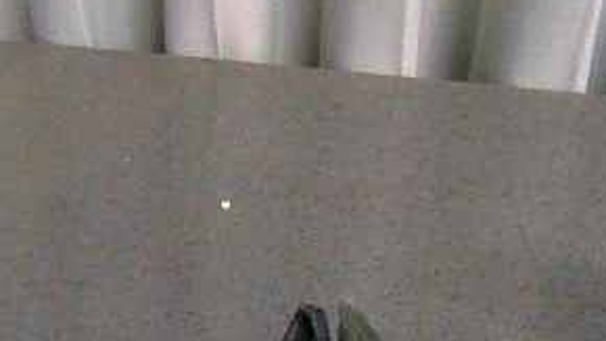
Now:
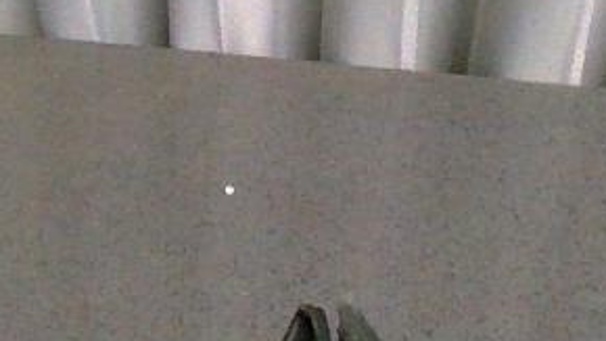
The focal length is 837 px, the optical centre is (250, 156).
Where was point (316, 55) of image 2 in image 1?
[315, 62]
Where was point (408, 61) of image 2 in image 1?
[409, 68]
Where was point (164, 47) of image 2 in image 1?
[159, 52]
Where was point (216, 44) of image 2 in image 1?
[212, 51]
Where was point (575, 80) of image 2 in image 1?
[581, 88]
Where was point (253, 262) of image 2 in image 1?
[250, 281]
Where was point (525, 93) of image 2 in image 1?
[529, 100]
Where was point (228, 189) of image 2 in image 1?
[225, 203]
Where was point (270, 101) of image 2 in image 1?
[268, 110]
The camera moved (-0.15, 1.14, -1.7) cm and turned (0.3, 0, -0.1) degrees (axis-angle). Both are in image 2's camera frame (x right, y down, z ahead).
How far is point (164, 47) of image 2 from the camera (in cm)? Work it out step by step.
Match in image 1: (159, 52)
Lens distortion: small
With the camera's turn undone = (159, 52) rotated by (-0.3, 0, 0.1) degrees = (159, 56)
Shift in y = 56 - 47 = 9 px, too small to triangulate
Depth by eye ≈ 75.6 cm
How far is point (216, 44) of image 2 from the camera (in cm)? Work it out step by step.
Match in image 1: (212, 51)
Lens distortion: small
With the camera's turn undone = (212, 51) rotated by (-0.3, 0, 0.1) degrees = (212, 55)
Shift in y = 55 - 44 = 11 px
Pixels from centre = 55 - 156 = -101 px
Depth = (focal length * move down - pixels from centre * move ahead) / shift = (837 * 1.14 - (-101) * (-1.7)) / 11 = (954.18 - 171.7) / 11 = 782.48 / 11 = 71.1 cm
